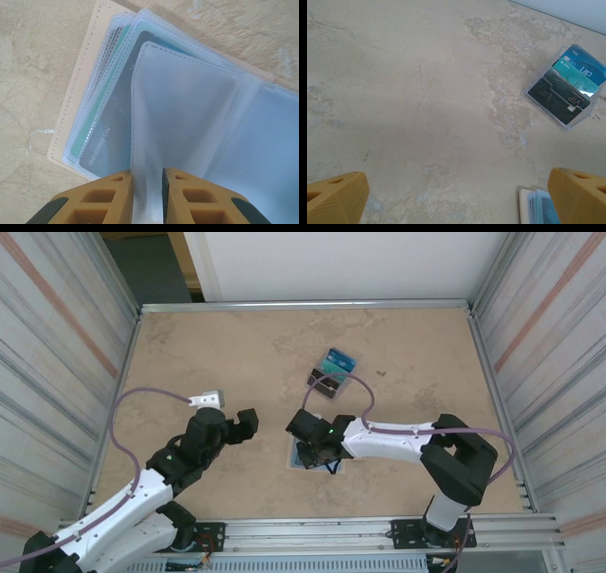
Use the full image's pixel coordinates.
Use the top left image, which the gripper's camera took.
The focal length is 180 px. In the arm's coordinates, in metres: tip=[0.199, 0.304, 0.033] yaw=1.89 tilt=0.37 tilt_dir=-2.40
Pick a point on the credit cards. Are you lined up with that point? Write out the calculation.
Credit cards: pixel (114, 123)
Going straight down, the gripper lands at: (153, 164)
Gap right in the picture ≈ -0.023 m
Gap up in the picture ≈ 0.025 m
Picture right, in the arm's axes = (cos(yaw), sin(yaw)) = (cos(1.89), sin(1.89)) = (-0.314, 0.949)
Picture up, in the arm's axes = (-sin(yaw), cos(yaw)) = (-0.949, -0.314)
Move = gap right · picture right + gap up · picture up = -0.023 · (-0.314, 0.949) + 0.025 · (-0.949, -0.314) = (-0.017, -0.030) m
Goal = tip + move = (0.199, 0.304) + (-0.017, -0.030) = (0.182, 0.274) m
Length of the move = √((-0.017)² + (-0.030)²) = 0.034 m
Lined up (within 0.02 m)? 0.034 ≥ 0.02, so no
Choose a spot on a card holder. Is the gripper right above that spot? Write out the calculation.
Card holder: pixel (77, 98)
Going straight down, the gripper lands at: (153, 164)
Gap right in the picture ≈ -0.050 m
Gap up in the picture ≈ 0.040 m
Picture right, in the arm's axes = (cos(yaw), sin(yaw)) = (cos(1.89), sin(1.89)) = (-0.314, 0.949)
Picture up, in the arm's axes = (-sin(yaw), cos(yaw)) = (-0.949, -0.314)
Move = gap right · picture right + gap up · picture up = -0.050 · (-0.314, 0.949) + 0.040 · (-0.949, -0.314) = (-0.022, -0.060) m
Goal = tip + move = (0.199, 0.304) + (-0.022, -0.060) = (0.177, 0.244) m
Length of the move = √((-0.022)² + (-0.060)²) = 0.064 m
Lined up (within 0.02 m)? 0.064 ≥ 0.02, so no
